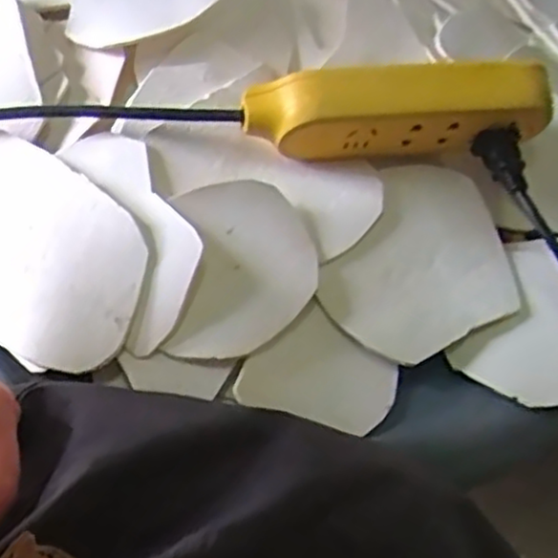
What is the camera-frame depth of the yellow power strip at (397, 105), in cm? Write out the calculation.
Edge pixels: (243, 120), (553, 101)
Actual span parallel to the image plane ~ 19.3 cm
Span in the image = sqrt((553 - 243)**2 + (120 - 101)**2) = 311 px
Focal length ~ 740 px
Distance from the camera = focal length * actual span / span in the image = 740 * 19.3 / 311 = 45.9 cm
